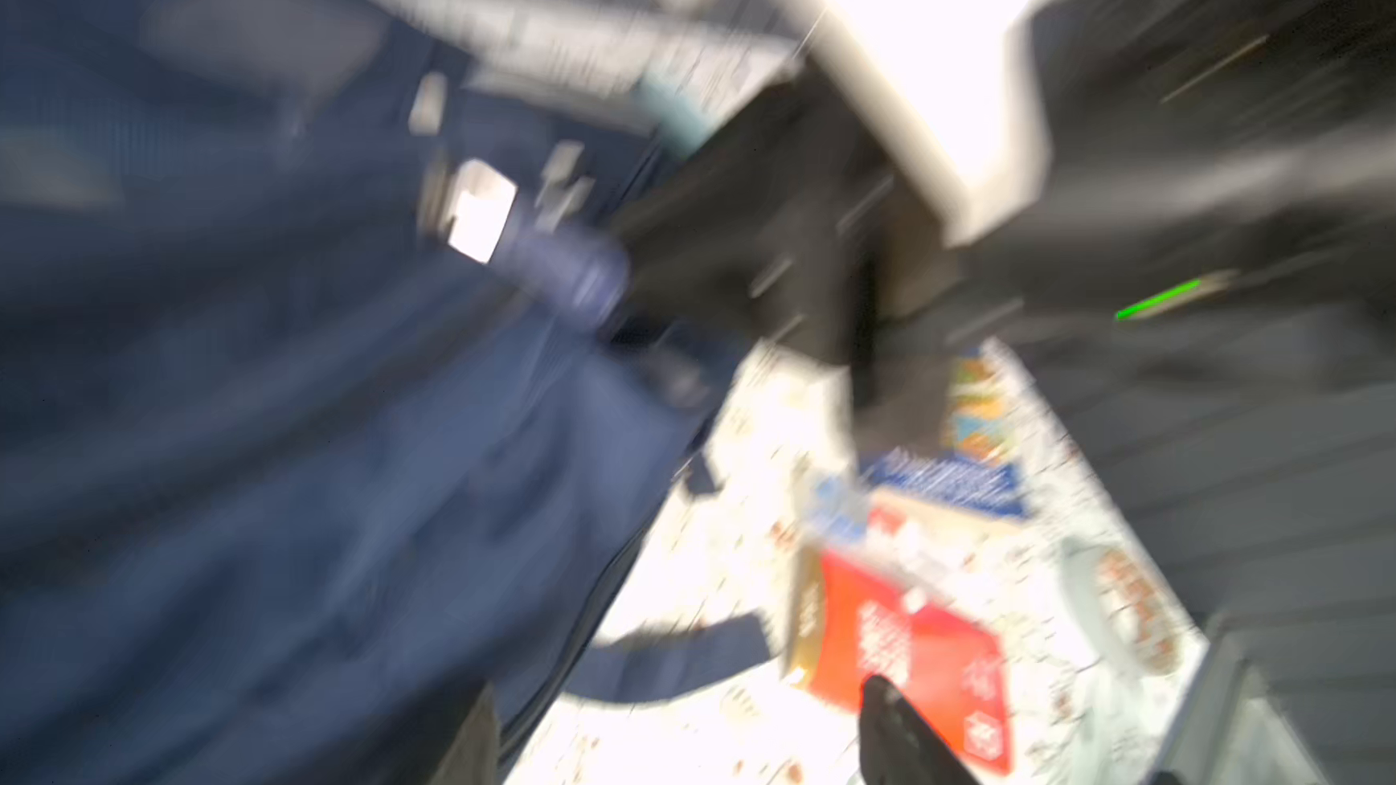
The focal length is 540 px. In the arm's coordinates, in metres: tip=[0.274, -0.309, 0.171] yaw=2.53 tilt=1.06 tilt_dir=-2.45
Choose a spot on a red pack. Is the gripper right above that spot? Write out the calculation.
Red pack: at (869, 628)
Where the gripper would land: (490, 730)
Error right in the image ~ 0.217 m
Error up in the image ~ 0.051 m
Image right, in the arm's axes = (cos(yaw), sin(yaw)) = (cos(2.53), sin(2.53)) = (-0.819, 0.574)
Image up, in the arm's axes = (-sin(yaw), cos(yaw)) = (-0.574, -0.819)
Move = error right * image right + error up * image up = 0.217 * (-0.819, 0.574) + 0.051 * (-0.574, -0.819) = (-0.207, 0.083) m
New position = tip + move = (0.274, -0.309) + (-0.207, 0.083) = (0.067, -0.226) m
Distance to move = sqrt((-0.207)**2 + 0.083**2) = 0.223 m
Lined up (within 0.02 m)? 0.223 >= 0.02, so no
